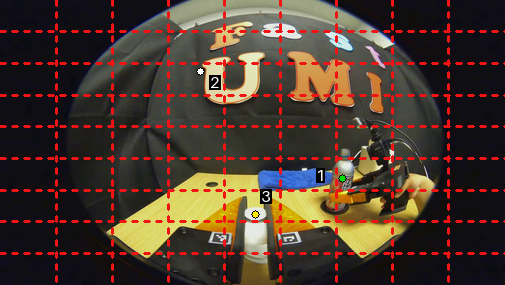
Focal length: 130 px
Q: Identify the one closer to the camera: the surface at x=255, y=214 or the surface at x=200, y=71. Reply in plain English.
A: From the camera's viewpoint, the closer of the surface at x=255, y=214 and the surface at x=200, y=71 is the surface at x=255, y=214.
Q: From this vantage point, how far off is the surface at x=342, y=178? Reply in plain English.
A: The distance from the camera to the surface at x=342, y=178 is 0.231 m.
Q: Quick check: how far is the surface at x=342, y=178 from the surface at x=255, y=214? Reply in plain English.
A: The distance separating the surface at x=342, y=178 and the surface at x=255, y=214 is roughly 0.244 m.
